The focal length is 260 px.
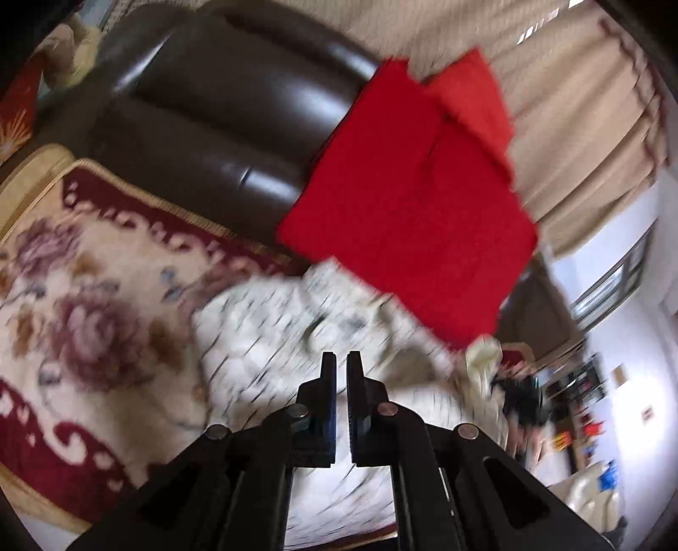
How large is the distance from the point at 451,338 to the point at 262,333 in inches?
25.61

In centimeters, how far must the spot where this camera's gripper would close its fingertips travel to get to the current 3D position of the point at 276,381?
14.9

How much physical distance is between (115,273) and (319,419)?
317 mm

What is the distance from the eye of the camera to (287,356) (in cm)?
27.8

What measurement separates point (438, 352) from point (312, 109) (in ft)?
1.708

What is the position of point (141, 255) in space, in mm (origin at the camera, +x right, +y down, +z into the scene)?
(-261, -47, 274)

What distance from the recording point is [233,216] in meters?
0.412

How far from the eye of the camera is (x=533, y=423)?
286 mm

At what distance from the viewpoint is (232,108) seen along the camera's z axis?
0.368m

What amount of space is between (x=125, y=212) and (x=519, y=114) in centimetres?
115.8

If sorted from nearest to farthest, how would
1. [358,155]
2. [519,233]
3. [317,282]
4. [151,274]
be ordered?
[151,274] → [317,282] → [358,155] → [519,233]

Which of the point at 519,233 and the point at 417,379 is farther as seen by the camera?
the point at 519,233

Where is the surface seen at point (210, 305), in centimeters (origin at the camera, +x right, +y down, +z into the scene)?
(-14.9, 1.7, 28.3)

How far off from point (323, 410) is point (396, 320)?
15.35 inches

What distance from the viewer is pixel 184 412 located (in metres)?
0.207

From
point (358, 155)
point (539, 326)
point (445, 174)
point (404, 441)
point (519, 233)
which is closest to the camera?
point (404, 441)

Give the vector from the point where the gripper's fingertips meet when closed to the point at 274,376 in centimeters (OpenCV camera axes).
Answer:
(-6.5, 5.3, 12.5)

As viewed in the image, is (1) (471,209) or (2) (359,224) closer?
(2) (359,224)

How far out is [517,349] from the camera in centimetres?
79.7

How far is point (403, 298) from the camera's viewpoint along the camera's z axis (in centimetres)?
63.1

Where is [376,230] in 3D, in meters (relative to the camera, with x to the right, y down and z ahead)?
(0.084, -0.129, 0.538)

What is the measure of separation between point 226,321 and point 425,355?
1.117 feet

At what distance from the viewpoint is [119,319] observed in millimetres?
213

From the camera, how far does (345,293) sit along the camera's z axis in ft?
1.327

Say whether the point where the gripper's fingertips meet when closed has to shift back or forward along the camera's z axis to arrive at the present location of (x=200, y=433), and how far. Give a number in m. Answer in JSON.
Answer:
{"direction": "forward", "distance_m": 0.075}

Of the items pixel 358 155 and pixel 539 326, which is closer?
pixel 358 155

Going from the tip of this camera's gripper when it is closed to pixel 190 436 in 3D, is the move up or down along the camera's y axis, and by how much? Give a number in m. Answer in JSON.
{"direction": "down", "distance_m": 0.107}
